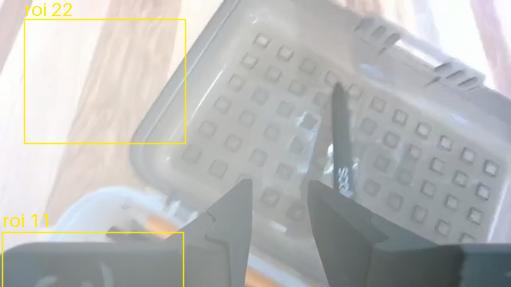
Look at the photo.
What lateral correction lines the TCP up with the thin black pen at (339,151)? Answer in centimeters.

4 cm to the right

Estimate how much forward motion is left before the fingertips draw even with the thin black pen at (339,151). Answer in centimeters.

5 cm

